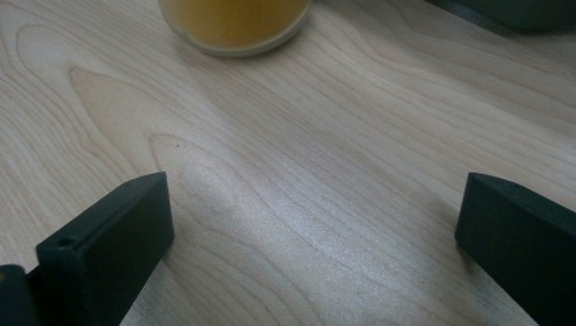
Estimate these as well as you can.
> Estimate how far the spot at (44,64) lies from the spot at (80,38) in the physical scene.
0.018 metres.
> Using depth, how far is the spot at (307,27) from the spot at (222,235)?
0.090 metres.
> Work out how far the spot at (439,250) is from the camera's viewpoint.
0.082 metres.
